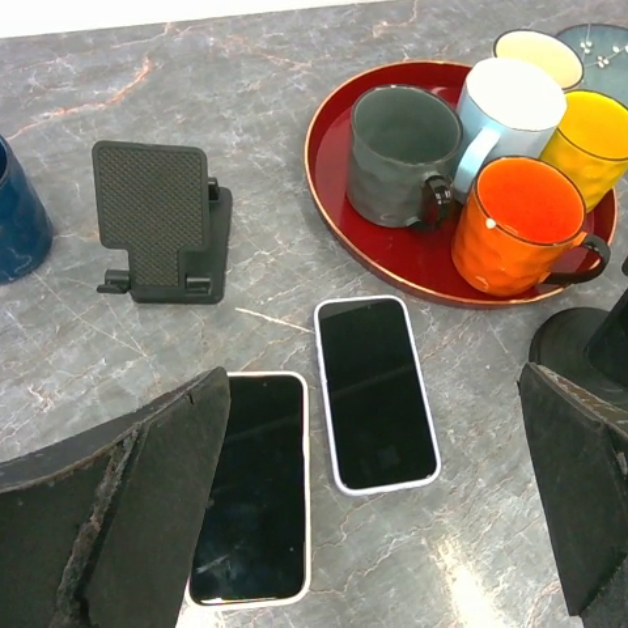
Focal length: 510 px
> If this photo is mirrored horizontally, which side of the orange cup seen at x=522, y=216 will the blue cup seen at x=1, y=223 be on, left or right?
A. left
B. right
B
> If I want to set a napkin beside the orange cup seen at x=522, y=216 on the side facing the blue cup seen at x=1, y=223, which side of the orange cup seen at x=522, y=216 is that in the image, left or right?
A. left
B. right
A
